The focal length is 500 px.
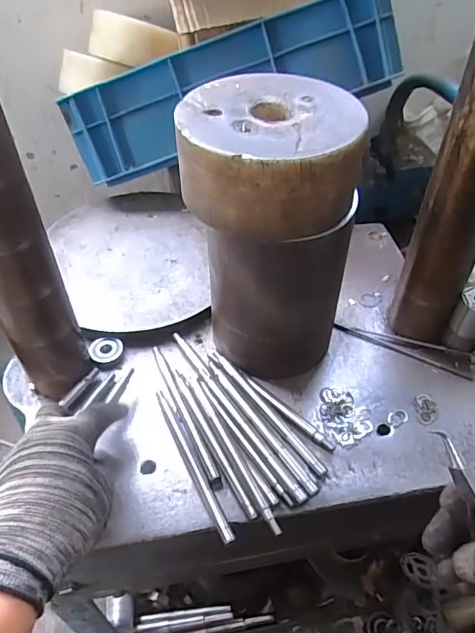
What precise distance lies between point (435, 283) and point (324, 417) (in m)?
0.174

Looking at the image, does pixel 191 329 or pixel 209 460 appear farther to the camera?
pixel 191 329

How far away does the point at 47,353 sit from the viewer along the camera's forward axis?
0.475 metres

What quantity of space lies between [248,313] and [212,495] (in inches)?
6.43

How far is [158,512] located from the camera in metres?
0.432

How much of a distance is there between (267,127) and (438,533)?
322 millimetres

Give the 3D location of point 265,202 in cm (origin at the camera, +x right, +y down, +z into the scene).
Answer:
(2.0, -8.2, 36.5)

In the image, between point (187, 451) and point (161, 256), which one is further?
point (161, 256)

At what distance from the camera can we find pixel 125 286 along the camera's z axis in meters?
0.593

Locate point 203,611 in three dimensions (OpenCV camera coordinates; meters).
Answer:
(-0.047, 0.407, 0.694)

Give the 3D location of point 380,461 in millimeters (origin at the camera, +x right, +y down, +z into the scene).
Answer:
(131, 133, 462)

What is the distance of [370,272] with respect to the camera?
0.640 meters

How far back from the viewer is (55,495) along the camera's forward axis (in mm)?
335

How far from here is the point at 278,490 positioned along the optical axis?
43.4 centimetres

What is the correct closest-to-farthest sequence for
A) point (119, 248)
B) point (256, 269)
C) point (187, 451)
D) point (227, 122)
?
1. point (227, 122)
2. point (256, 269)
3. point (187, 451)
4. point (119, 248)

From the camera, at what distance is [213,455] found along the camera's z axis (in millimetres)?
456

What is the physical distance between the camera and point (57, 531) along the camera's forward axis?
0.320 meters

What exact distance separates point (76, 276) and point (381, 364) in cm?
36.7

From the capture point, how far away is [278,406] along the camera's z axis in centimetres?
49.2

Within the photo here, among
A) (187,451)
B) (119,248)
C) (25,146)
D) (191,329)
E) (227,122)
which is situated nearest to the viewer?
(227,122)

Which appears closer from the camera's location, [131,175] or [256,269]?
[256,269]

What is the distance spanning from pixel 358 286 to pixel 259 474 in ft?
0.929

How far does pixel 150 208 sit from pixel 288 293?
1.088 feet
